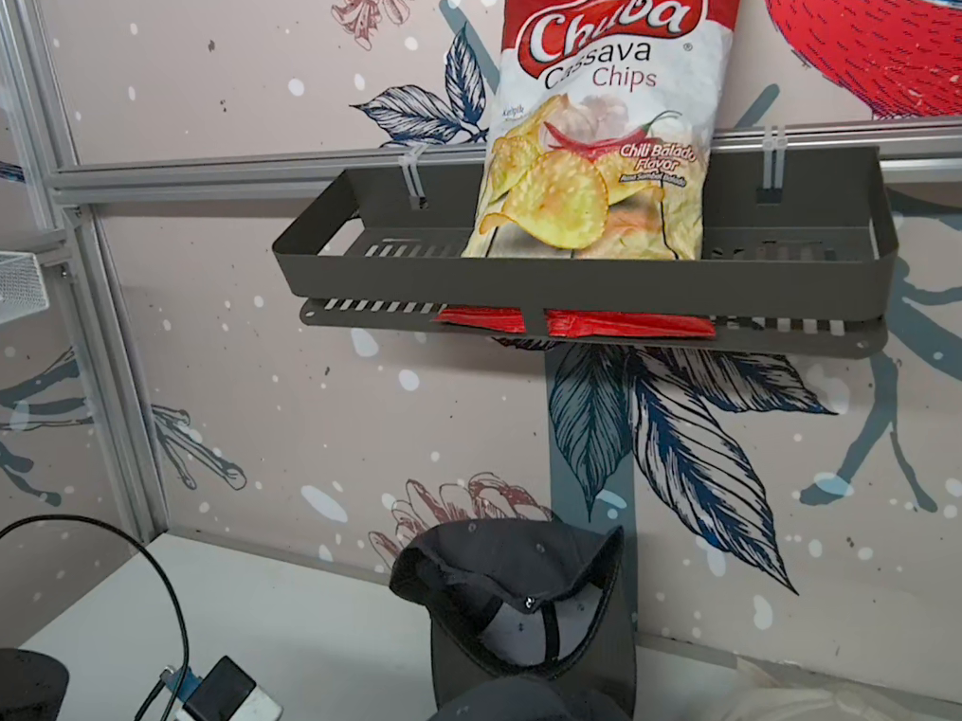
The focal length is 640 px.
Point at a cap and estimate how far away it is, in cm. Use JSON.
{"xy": [513, 583], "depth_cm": 58.5}
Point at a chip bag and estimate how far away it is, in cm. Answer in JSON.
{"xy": [601, 113], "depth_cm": 41.2}
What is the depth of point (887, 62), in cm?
44.9
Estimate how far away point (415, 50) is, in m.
0.57
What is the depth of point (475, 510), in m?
0.69
